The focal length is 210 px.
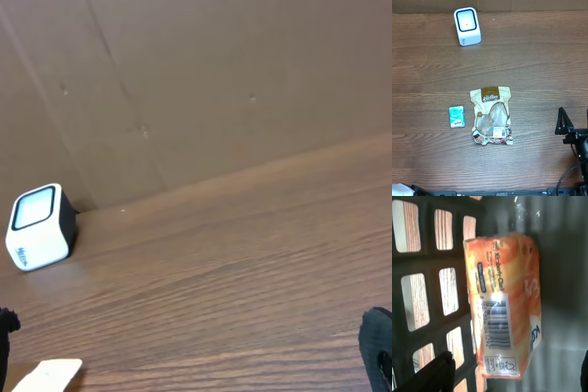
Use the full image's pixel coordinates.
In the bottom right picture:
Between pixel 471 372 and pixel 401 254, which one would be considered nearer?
pixel 401 254

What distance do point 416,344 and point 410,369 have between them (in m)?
0.011

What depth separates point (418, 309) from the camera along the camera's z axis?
9.7cm

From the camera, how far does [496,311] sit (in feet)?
0.331

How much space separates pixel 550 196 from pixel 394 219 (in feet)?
0.299

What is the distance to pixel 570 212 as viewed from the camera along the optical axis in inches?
4.76

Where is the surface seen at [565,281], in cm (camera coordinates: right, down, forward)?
(5.0, -0.8, 13.2)

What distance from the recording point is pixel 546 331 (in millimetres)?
146

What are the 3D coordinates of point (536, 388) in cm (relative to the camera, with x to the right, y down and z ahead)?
(3.7, 7.5, 16.0)

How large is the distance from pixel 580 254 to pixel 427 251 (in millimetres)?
90

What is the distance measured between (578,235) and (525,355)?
0.079 metres

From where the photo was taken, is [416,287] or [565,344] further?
[565,344]

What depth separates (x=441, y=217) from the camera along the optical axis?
4.08 inches

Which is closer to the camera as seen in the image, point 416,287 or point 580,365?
point 416,287

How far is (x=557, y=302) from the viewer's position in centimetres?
13.7

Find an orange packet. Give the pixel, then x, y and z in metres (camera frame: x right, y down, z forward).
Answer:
(503, 303), at (0.007, 0.005, 0.099)

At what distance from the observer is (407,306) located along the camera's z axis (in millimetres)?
91

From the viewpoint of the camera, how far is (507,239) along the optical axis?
3.66 inches
